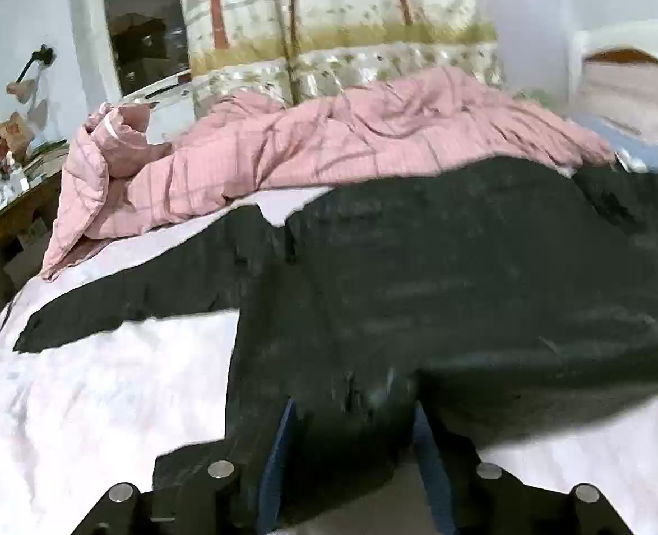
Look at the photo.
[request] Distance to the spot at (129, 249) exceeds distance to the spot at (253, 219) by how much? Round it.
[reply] 8 inches
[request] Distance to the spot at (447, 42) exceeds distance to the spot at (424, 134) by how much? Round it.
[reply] 16 inches
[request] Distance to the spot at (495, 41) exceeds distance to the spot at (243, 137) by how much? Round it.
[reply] 16 inches
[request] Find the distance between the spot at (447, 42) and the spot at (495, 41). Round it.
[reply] 10 inches
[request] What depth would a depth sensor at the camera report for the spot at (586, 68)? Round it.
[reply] 38 inches
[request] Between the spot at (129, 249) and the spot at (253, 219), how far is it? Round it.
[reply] 14 inches
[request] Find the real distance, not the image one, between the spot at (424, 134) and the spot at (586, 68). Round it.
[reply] 42 inches
